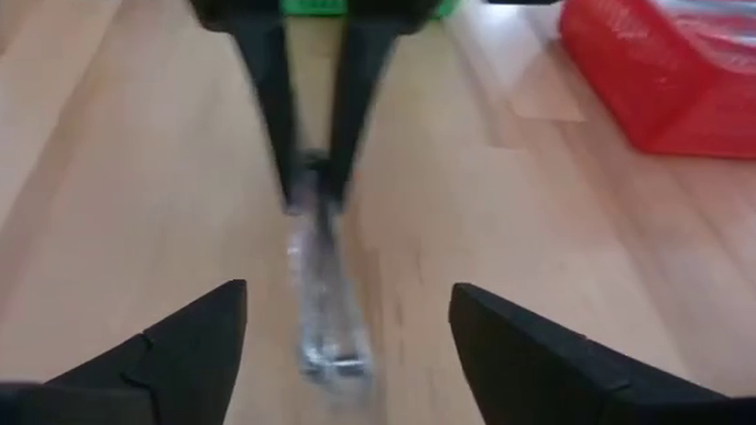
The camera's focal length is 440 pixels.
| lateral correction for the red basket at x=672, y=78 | Right |
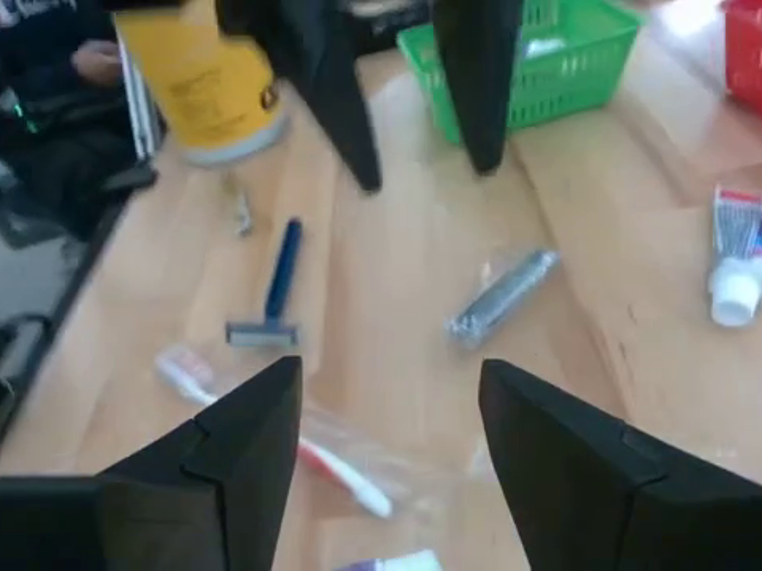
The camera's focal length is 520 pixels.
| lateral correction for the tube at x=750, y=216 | Right |
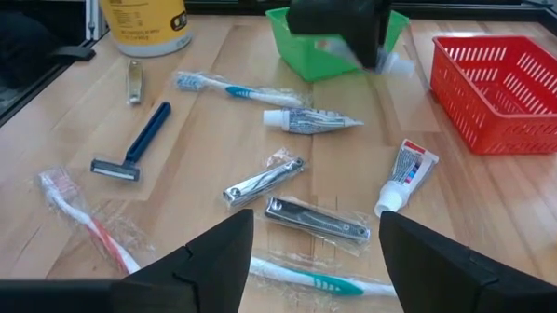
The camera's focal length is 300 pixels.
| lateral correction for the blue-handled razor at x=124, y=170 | Left |
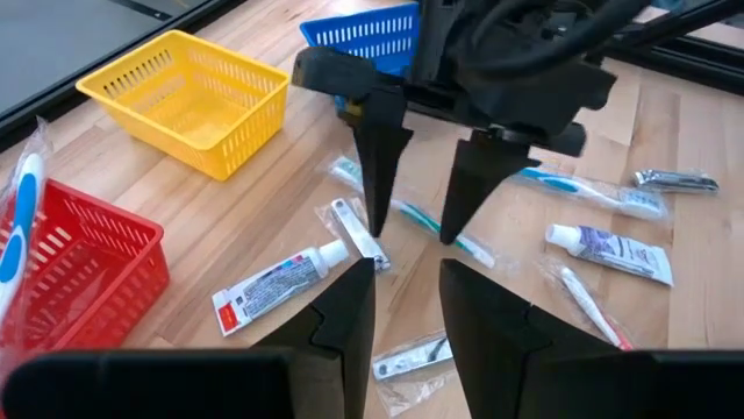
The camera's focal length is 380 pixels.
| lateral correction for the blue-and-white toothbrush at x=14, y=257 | Left |
